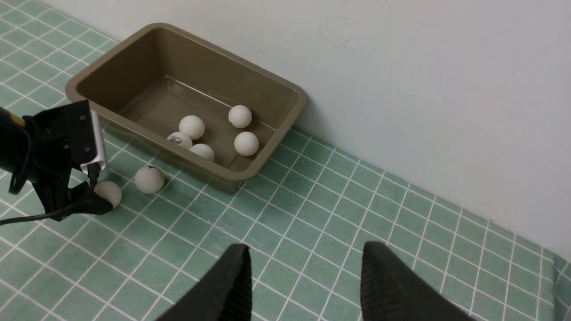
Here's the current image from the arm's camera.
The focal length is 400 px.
Is the width of the box at pixel (167,77) above 0.15 m? True or false?
True

Width of the ball at pixel (246,144) please. [metres] Number only.
0.039

how long the box at pixel (167,77) is (metres)? Number only.
0.302

Looking at this photo, what's the depth of the ball at pixel (246,144) (metres)? Number only.
0.636

Say the depth of the box at pixel (167,77). [metres] Number only.
0.742

